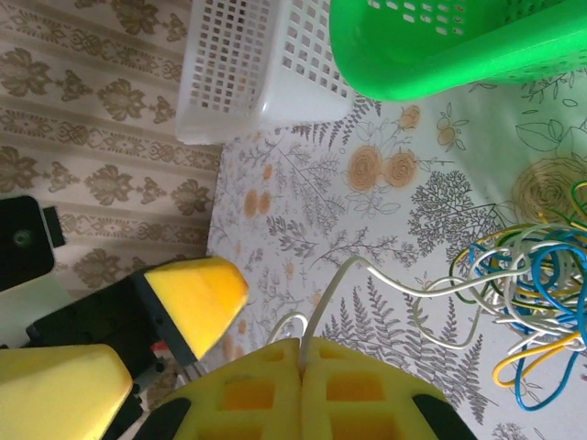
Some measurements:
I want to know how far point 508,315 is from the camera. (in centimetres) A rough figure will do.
The depth is 19 centimetres.

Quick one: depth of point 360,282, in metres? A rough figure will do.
Looks like 0.29 metres.

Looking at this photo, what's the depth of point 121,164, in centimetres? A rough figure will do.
About 59 centimetres.

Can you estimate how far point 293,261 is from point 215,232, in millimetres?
Just about 239 millimetres.

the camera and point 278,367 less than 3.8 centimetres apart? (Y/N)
N.

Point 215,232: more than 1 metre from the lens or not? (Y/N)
N.

